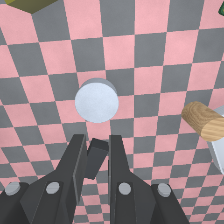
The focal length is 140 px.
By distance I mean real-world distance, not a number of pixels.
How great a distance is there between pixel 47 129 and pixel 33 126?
0.068ft

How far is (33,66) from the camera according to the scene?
0.166m

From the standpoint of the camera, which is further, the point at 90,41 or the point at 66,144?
the point at 66,144

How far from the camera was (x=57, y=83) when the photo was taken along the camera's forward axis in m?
0.177

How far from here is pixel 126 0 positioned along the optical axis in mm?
140

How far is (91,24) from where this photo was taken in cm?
14.9

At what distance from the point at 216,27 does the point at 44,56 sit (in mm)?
202

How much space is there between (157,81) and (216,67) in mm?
76

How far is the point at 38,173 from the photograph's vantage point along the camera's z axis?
9.96 inches

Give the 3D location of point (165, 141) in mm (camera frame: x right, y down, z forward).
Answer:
(90, 49, 229)

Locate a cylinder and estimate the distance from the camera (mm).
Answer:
[96, 100], 163 mm

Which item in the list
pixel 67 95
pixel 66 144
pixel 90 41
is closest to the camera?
pixel 90 41

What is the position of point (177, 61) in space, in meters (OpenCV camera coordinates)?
(0.082, -0.063, 0.171)

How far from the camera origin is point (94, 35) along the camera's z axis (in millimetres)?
154

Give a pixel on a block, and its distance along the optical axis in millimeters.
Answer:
(95, 157), 209 millimeters

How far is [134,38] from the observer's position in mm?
157

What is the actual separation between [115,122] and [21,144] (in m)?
0.159

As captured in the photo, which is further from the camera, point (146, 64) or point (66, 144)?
point (66, 144)

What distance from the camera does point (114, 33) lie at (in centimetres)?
15.4
